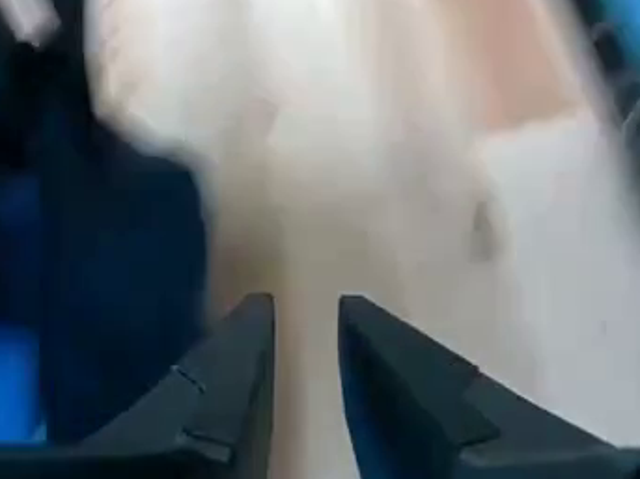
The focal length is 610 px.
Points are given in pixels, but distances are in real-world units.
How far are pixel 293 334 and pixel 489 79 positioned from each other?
14.4 centimetres

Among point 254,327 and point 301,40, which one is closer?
point 254,327

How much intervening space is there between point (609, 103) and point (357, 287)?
5.13 inches

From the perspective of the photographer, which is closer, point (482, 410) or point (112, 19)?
point (482, 410)

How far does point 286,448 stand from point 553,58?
203 millimetres

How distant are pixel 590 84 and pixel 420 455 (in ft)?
0.791

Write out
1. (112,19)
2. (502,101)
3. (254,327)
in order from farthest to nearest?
1. (112,19)
2. (502,101)
3. (254,327)

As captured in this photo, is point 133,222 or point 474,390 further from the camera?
point 133,222

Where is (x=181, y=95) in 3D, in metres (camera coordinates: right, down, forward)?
(-0.074, -0.077, 0.314)

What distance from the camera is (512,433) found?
0.207ft

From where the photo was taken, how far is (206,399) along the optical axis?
0.214 feet

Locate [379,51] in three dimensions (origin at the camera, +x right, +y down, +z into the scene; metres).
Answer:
(0.028, -0.092, 0.298)

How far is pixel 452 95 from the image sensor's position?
11.02 inches

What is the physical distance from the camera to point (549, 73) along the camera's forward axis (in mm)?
274

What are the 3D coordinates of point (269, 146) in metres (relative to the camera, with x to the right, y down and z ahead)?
(-0.025, -0.045, 0.291)

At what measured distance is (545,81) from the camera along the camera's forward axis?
274 mm

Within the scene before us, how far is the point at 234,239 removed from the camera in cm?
27.7

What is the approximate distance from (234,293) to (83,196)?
0.301ft

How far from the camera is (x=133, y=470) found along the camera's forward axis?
3.3 cm

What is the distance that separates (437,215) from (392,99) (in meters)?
0.063

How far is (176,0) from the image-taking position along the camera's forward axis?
34.1 cm

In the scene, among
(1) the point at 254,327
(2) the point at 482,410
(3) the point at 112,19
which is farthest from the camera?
(3) the point at 112,19

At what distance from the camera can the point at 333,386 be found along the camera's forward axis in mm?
245
